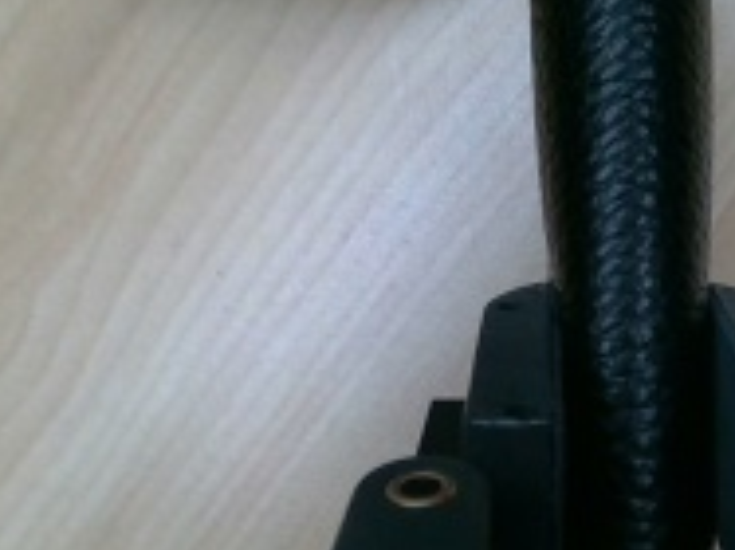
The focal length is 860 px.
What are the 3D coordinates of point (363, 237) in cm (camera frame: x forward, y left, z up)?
(19.9, 0.0, 0.8)

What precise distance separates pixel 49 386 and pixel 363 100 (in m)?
0.102

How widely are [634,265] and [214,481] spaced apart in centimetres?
13.8

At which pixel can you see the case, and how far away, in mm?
[619, 111], 94 mm

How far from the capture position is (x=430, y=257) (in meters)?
0.192

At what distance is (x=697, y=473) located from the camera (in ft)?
0.290

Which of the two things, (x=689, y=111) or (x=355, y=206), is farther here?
(x=355, y=206)

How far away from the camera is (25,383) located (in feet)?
0.741

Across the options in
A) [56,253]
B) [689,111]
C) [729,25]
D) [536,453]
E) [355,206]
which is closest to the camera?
[536,453]

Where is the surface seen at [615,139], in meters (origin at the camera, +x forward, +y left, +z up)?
(0.094, -0.028, 0.015)

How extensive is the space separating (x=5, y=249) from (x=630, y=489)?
7.39 inches

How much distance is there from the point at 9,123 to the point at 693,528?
205 mm

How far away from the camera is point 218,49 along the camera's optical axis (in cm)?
21.9

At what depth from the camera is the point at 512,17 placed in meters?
0.193

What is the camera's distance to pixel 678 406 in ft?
0.293

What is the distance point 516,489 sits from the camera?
7.7cm

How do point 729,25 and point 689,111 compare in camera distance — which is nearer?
point 689,111

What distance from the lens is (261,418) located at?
20.2cm
